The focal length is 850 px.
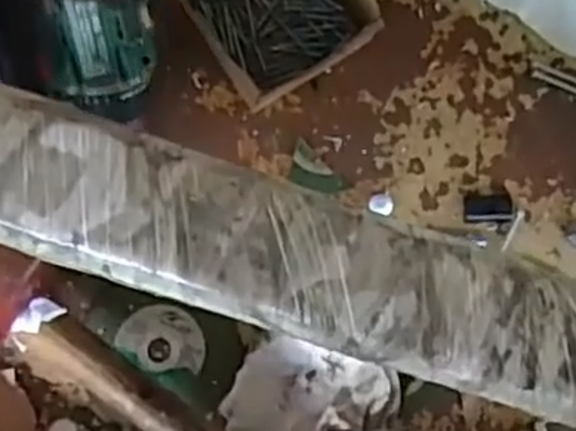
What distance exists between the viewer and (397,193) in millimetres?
600

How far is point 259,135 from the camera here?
1.945 ft

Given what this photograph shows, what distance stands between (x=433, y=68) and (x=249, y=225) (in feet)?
1.01

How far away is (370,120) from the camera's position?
602 millimetres

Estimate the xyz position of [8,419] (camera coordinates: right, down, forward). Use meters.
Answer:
(-0.179, 0.131, 0.552)

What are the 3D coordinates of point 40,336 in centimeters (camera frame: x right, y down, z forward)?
(-14.9, 7.3, 52.0)

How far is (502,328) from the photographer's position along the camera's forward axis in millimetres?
356

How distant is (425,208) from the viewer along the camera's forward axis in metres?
0.60

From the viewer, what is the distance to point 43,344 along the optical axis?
0.52m

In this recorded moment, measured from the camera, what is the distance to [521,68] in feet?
2.02

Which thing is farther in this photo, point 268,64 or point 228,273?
point 268,64

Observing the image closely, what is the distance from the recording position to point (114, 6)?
47.2 cm

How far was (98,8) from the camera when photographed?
46.6 cm

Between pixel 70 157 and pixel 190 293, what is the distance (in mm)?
74

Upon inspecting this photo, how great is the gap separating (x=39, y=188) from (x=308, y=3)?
0.31 meters

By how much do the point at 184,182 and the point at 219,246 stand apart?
30 millimetres

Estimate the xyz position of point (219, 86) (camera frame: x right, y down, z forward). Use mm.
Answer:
(-47, -90, 594)

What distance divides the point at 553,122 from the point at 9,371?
41.5 centimetres

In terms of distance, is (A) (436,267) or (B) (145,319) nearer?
(A) (436,267)

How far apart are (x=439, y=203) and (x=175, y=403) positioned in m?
0.23
